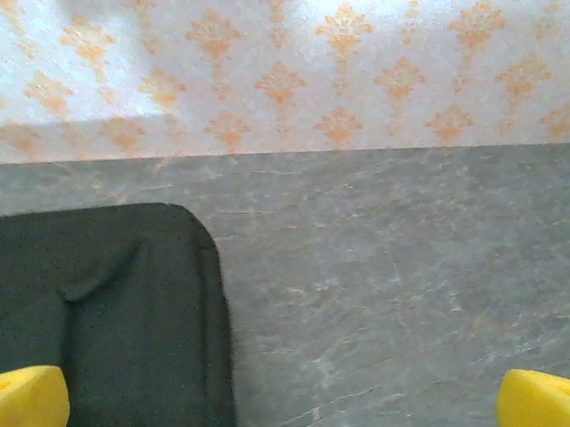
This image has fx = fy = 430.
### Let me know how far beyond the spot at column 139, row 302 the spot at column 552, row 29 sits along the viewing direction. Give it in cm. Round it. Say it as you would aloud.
fourteen centimetres

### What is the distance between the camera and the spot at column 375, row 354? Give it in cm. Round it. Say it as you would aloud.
thirty-eight centimetres

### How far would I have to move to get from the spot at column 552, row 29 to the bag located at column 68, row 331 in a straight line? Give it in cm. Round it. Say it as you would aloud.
fifty-five centimetres

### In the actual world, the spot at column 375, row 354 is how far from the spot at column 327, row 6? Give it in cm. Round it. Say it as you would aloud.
thirty-five centimetres

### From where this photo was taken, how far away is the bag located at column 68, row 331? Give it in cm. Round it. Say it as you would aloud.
twenty-eight centimetres

